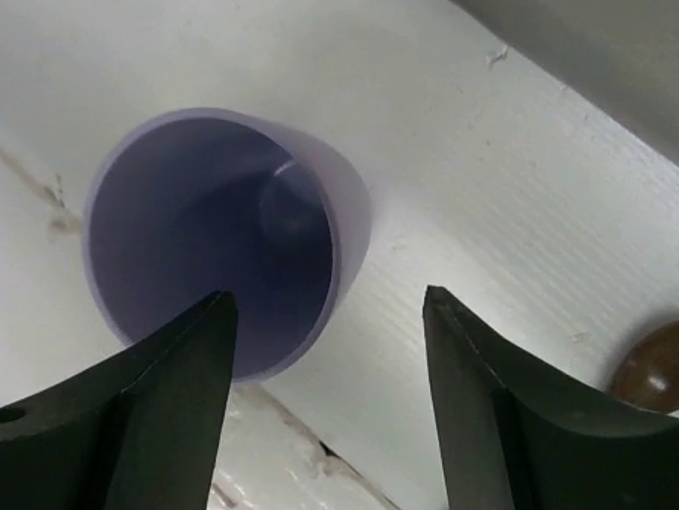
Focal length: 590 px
<question>Need to know how much deeper the purple cup at column 227, row 233 is than the surface at column 465, row 408.</question>
<answer>14.6 centimeters</answer>
<question>I'd like the distance from the camera to the surface at column 462, row 18.</question>
<answer>23.2 centimeters</answer>
<question>Which is closer to where the photo was taken from, the surface at column 570, row 144 or the surface at column 30, row 303?</question>
<answer>the surface at column 570, row 144</answer>
